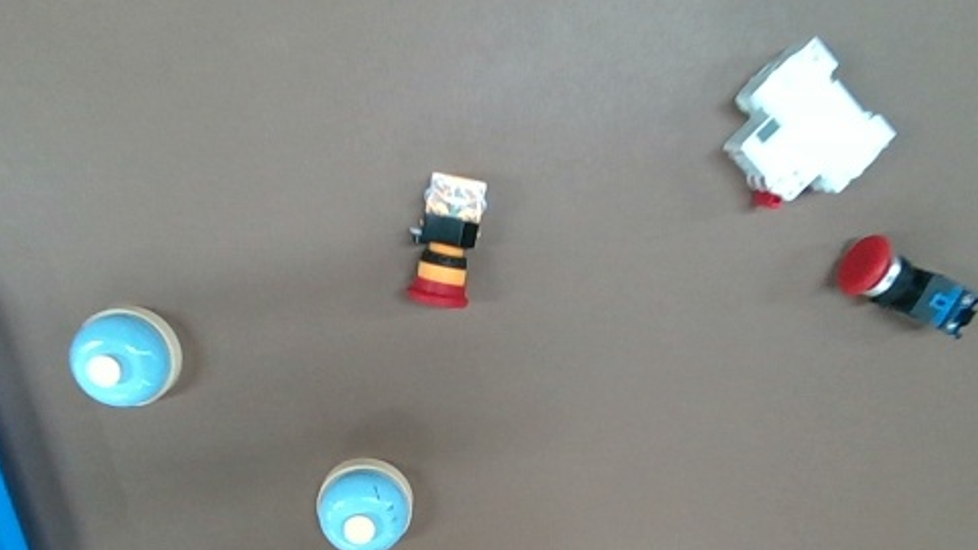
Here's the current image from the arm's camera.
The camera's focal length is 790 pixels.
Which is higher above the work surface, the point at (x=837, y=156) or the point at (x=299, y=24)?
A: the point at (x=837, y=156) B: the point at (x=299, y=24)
A
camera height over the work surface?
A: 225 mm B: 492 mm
B
